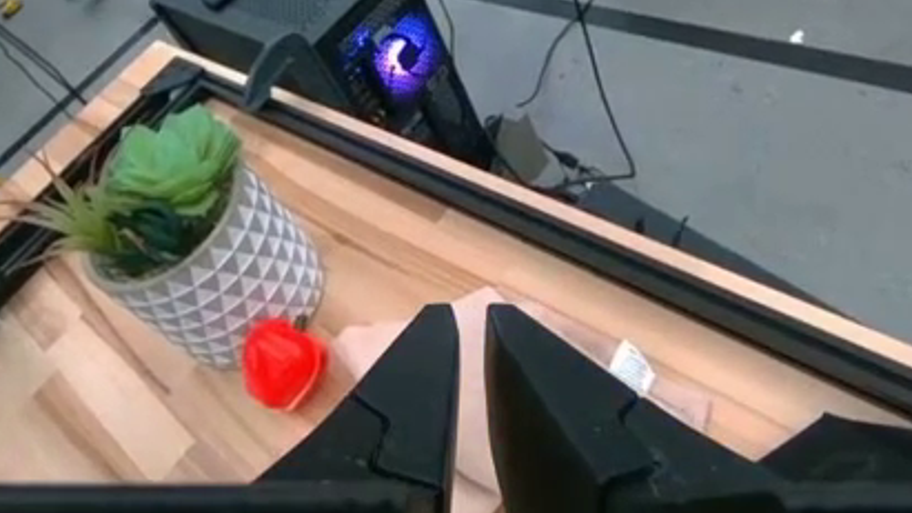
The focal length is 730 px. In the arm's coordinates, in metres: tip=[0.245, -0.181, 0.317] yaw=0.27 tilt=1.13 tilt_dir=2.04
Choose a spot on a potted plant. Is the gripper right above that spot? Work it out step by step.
Potted plant: pixel (196, 247)
Going straight down, the gripper lands: below the image
Error right in the image ≈ -0.240 m
Error up in the image ≈ 0.235 m
Image right, in the arm's axes = (cos(yaw), sin(yaw)) = (cos(0.27), sin(0.27)) = (0.964, 0.267)
Image up, in the arm's axes = (-sin(yaw), cos(yaw)) = (-0.267, 0.964)
Move = error right · image right + error up · image up = -0.240 · (0.964, 0.267) + 0.235 · (-0.267, 0.964) = (-0.294, 0.162) m
Goal = tip + move = (0.245, -0.181) + (-0.294, 0.162) = (-0.049, -0.019) m
Distance to move = √((-0.294)² + 0.162²) = 0.336 m
Lined up (within 0.02 m)? 0.336 ≥ 0.02, so no
